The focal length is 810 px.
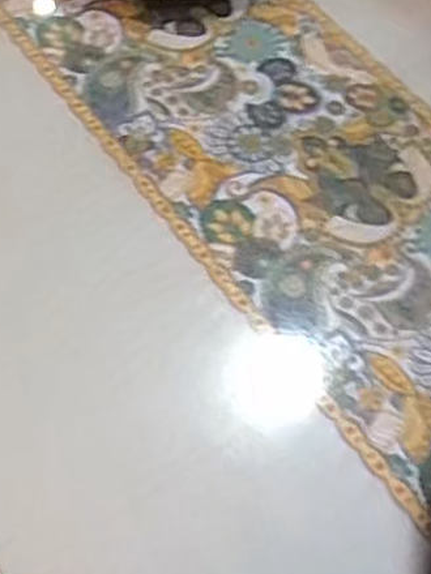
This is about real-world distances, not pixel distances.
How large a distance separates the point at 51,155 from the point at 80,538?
0.306 m

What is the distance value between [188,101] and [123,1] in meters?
0.137

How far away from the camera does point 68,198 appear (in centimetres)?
62.7

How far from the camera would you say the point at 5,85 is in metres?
0.689

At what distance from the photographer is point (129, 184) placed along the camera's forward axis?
2.105ft

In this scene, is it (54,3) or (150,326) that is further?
(54,3)

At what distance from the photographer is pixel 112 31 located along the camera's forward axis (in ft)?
2.405

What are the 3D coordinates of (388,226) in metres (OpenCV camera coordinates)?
(0.136, -0.048, 0.643)

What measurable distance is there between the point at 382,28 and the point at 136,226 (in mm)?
345

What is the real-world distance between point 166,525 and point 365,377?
172 millimetres

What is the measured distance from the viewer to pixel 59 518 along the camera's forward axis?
1.646 ft

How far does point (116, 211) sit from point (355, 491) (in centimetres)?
27.1

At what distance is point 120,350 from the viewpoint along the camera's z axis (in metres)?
0.564

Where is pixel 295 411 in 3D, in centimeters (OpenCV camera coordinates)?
(5.5, 8.5, 55.6)

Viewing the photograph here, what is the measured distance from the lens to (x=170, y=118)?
68.6 cm

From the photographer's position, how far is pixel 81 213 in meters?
0.620

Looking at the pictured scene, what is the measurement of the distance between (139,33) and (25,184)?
20.0 centimetres

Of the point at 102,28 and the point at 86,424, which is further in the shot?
the point at 102,28

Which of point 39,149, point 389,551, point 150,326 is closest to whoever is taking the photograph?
point 389,551

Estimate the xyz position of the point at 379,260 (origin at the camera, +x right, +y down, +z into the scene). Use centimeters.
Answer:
(12.5, -2.0, 62.7)

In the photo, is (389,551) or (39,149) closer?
(389,551)

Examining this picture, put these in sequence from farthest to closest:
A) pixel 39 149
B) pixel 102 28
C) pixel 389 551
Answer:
pixel 102 28 > pixel 39 149 > pixel 389 551

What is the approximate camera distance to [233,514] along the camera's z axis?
521mm
